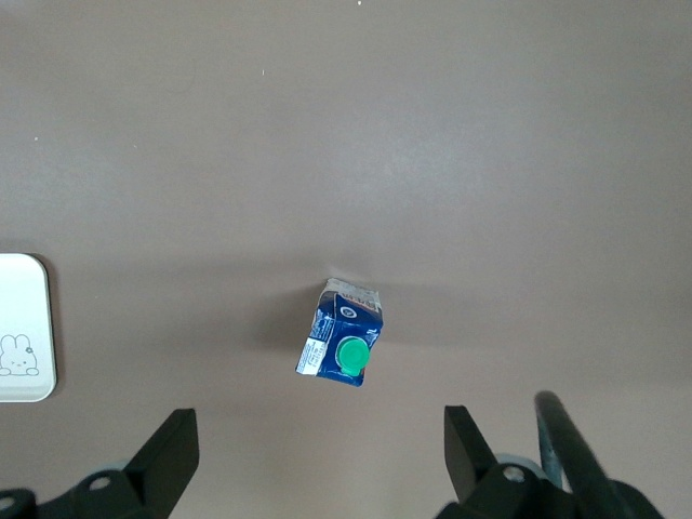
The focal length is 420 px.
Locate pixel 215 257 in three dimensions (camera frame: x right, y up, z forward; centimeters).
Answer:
(-19.0, 0.5, 59.9)

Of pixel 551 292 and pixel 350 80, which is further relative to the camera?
pixel 551 292

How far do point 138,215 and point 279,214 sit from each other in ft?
0.655

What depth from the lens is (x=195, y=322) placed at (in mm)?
611

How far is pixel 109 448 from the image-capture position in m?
0.637

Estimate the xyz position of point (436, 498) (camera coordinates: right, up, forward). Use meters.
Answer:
(0.138, -0.374, 0.653)

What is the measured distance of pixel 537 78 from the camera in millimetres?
567

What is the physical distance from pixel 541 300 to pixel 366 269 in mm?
261

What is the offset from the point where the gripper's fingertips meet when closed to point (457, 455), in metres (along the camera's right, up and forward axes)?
(0.045, -0.002, -0.032)

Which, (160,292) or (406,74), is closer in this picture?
(406,74)

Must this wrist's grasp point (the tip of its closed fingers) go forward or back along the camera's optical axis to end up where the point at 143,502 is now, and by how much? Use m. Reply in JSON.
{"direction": "back", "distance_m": 0.053}

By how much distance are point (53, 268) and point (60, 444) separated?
0.275 m

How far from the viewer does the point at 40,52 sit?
560mm

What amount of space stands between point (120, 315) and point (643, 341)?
0.776 metres

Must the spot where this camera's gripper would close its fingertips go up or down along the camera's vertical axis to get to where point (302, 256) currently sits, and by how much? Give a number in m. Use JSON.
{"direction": "up", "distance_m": 0.066}

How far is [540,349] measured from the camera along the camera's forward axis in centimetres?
62.0

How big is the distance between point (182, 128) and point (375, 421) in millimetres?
509

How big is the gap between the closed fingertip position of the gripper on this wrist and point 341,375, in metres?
0.256

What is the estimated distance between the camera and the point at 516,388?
62.8 centimetres

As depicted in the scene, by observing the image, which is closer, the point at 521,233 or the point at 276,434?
the point at 521,233

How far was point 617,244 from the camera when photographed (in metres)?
0.599

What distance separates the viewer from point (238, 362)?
2.035 feet

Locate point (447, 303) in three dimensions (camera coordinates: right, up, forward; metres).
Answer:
(0.143, -0.061, 0.610)

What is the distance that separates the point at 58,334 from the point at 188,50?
0.450 meters

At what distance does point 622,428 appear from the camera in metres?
0.638
